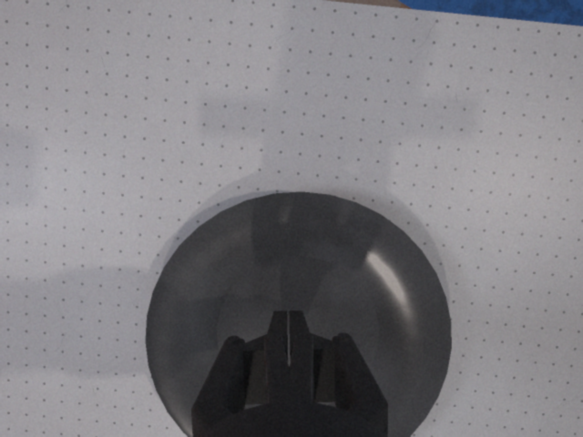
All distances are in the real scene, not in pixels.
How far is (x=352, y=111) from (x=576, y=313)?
15.8cm

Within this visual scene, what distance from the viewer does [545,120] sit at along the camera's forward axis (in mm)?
173

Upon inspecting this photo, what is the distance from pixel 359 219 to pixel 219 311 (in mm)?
86

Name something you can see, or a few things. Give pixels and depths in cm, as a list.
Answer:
- plate [309,274]: 18.0 cm

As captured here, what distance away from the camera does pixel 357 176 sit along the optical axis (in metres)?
0.177

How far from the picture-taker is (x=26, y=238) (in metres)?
0.183

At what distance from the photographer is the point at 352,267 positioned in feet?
0.581

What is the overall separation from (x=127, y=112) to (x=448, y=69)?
15.8 cm

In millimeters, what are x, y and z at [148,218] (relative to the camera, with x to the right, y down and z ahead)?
(-73, 0, 181)

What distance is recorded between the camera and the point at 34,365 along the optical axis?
0.192m

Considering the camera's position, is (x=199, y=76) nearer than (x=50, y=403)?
Yes

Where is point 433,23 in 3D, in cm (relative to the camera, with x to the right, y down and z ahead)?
(6.7, -9.3, 16.8)

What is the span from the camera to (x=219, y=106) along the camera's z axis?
0.570ft

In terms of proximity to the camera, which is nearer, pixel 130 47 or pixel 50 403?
pixel 130 47

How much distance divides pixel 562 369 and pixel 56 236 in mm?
276

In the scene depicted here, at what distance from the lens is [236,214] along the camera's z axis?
0.545ft

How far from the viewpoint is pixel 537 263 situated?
18.2cm

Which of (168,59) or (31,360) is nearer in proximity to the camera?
(168,59)
